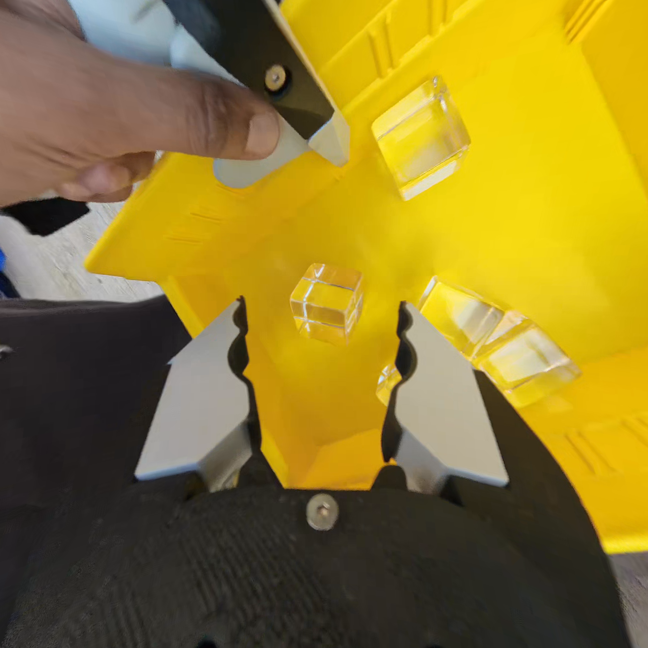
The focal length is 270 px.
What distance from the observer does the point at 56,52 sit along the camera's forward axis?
0.06 metres

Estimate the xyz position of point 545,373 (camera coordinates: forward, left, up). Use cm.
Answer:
(14.0, -11.4, -2.6)

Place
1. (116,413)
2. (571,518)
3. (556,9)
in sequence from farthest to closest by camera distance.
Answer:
1. (116,413)
2. (556,9)
3. (571,518)

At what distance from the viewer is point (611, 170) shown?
139 mm

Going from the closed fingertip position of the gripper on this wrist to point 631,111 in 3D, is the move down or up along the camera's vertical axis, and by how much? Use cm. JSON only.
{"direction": "up", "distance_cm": 8.4}

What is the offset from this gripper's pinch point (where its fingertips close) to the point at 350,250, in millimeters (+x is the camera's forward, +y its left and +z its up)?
(41, -19, 38)

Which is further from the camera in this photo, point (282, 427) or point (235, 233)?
point (282, 427)

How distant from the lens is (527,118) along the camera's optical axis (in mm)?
145

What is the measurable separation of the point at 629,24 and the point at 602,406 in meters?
0.16

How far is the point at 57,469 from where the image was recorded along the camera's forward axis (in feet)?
0.54

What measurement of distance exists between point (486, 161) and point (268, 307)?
0.577ft

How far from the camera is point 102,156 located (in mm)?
79

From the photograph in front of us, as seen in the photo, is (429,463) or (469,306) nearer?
(429,463)

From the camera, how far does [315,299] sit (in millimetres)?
171

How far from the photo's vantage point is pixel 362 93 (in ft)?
0.42

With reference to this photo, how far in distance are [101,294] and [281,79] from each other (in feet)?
5.49

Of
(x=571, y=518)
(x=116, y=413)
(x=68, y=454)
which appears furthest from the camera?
(x=116, y=413)

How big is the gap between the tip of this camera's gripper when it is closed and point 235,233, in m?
0.08

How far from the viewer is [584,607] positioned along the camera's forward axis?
0.139 feet

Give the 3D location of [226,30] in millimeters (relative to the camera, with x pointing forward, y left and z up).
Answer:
(61, 22, 66)

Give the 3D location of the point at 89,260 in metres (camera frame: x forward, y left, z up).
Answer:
(0.148, 0.128, 0.035)

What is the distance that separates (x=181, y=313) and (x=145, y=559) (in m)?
0.18

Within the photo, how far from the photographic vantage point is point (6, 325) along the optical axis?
0.18 m

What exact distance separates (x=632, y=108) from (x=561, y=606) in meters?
0.20

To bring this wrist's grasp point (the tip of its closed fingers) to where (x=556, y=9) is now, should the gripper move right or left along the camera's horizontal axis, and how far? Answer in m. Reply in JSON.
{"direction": "right", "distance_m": 0.106}

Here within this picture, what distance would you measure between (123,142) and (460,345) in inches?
6.51

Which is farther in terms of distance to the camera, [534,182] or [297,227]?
[297,227]
